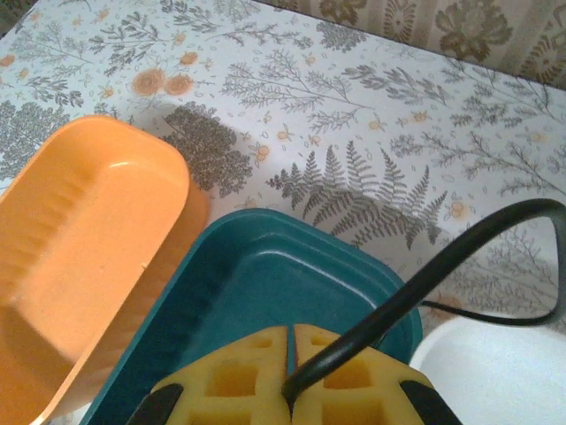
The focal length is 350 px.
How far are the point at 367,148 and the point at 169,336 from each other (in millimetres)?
232

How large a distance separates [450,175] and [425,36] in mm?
160

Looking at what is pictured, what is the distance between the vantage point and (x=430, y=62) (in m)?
0.340

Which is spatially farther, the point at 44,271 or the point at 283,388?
the point at 44,271

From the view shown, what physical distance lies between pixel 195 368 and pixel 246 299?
0.222 metres

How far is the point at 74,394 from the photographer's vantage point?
241 mm

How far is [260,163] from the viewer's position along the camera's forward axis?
1.103 ft

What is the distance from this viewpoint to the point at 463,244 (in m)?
0.057

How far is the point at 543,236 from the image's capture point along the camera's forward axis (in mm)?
265

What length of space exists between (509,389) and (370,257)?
13.6 cm

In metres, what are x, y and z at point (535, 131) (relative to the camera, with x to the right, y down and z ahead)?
(0.217, -0.070, 0.296)

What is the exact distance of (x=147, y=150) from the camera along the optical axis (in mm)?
318

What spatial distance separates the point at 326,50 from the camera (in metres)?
0.369

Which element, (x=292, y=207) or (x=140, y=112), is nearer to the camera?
(x=292, y=207)

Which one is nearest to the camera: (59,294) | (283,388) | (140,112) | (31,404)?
(283,388)

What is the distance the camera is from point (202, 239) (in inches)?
9.68

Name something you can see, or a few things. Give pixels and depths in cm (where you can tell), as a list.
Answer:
- black cable (424, 279)
- orange bin (80, 249): 33.6 cm
- teal bin (266, 283): 28.8 cm

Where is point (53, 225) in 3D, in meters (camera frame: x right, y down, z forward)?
(-0.230, 0.013, 0.339)
